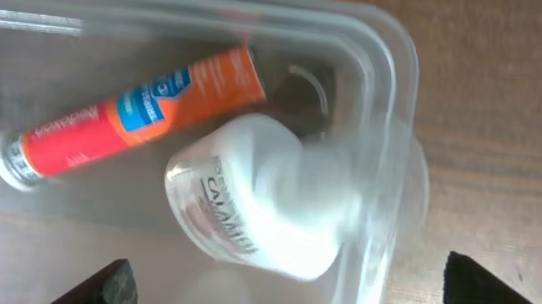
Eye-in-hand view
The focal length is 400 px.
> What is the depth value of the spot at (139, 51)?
8.8 inches.
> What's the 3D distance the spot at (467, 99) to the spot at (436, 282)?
4.2 inches.
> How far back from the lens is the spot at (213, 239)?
6.9 inches.
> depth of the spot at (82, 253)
9.7 inches.
